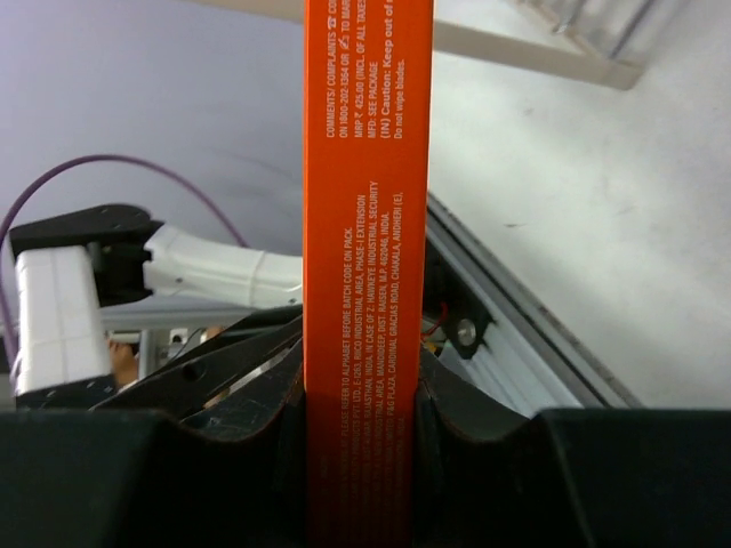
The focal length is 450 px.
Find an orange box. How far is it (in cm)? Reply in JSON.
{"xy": [369, 48], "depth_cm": 8.0}
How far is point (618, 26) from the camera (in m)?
0.324
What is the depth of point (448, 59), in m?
0.537
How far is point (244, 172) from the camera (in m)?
0.701
